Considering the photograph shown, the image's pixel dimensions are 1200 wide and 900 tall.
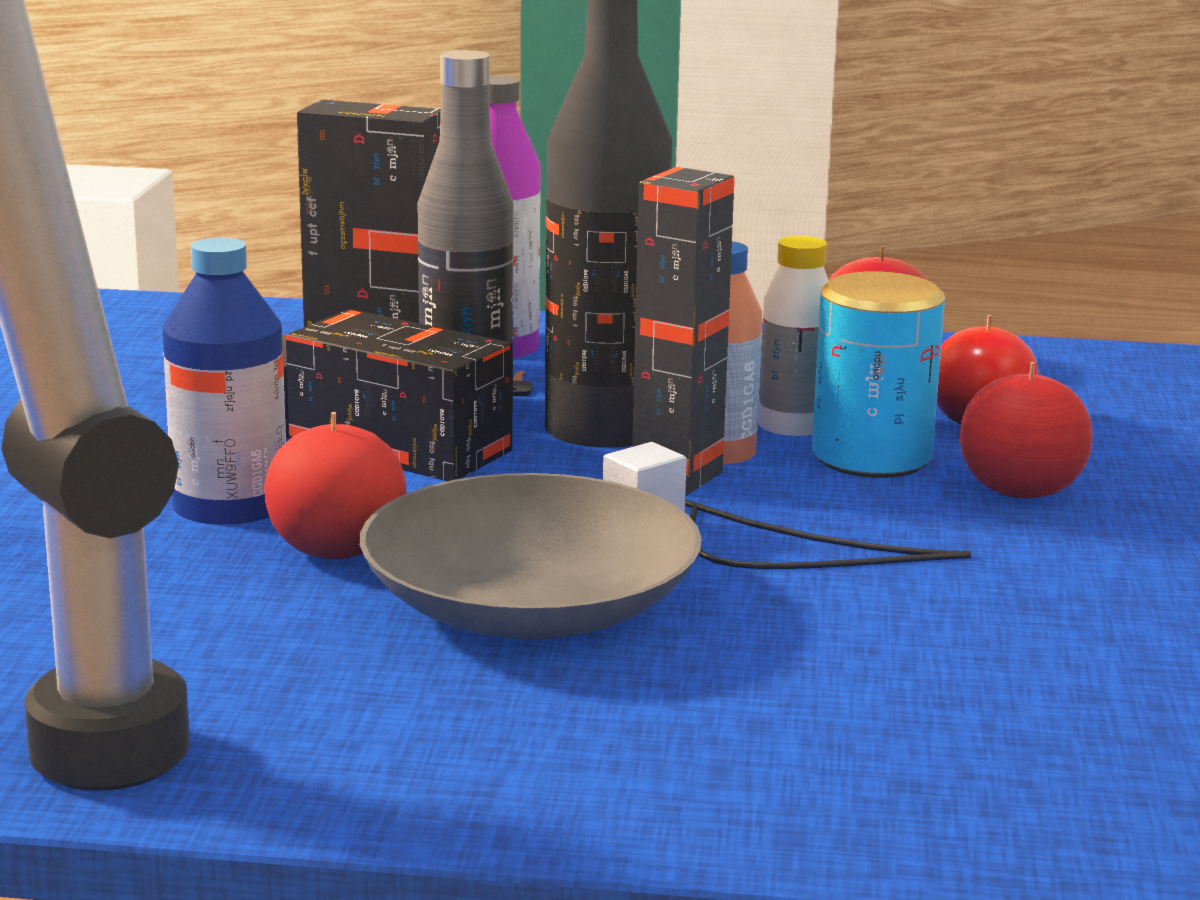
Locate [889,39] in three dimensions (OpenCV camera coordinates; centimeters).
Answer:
(56.6, -80.3, 424.5)

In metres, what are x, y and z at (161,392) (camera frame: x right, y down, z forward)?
(-0.289, -0.038, 1.429)

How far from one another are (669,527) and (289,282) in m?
2.765

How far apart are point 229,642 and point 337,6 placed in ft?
9.099

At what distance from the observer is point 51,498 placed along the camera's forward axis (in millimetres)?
899

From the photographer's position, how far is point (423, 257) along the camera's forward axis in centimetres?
135.2

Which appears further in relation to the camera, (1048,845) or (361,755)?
(361,755)

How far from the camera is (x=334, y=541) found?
1151 mm

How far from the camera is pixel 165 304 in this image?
161.1cm

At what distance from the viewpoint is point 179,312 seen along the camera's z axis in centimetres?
119.8

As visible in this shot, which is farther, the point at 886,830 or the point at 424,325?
the point at 424,325

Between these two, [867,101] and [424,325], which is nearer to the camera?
[424,325]

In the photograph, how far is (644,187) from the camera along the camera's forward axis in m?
1.226

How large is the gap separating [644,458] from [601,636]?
0.457ft

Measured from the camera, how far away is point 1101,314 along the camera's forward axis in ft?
13.287

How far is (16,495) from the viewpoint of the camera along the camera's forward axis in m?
1.258

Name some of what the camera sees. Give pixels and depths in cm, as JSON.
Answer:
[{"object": "can", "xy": [877, 373], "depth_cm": 128.0}, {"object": "box", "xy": [683, 316], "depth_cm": 123.9}]

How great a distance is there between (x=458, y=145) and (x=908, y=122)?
3.120 meters
